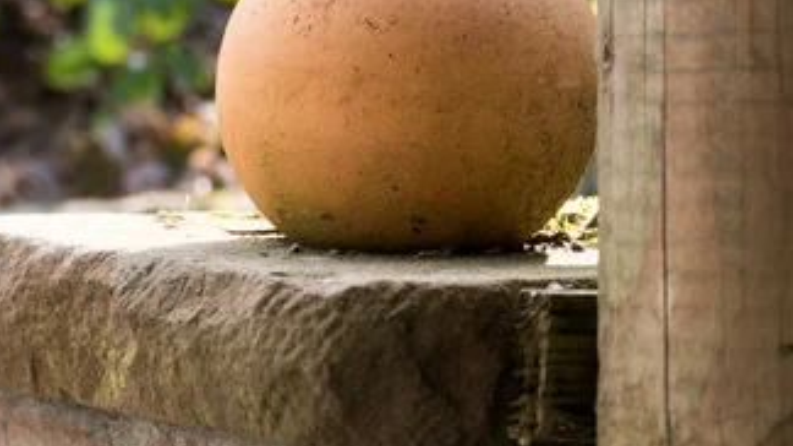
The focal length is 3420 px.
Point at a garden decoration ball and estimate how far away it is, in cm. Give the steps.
Position in the image: (409, 82)
Edges: (219, 106), (591, 52)
Apparent size = √((591 - 219)² + (106 - 52)²) = 376 px
Actual size ≈ 18.3 cm
Depth = focal length × actual size / apparent size = 3420 × 18.3 / 376 = 166.5 cm
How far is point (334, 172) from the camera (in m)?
1.658
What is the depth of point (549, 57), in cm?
166.9
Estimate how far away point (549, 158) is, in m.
1.670
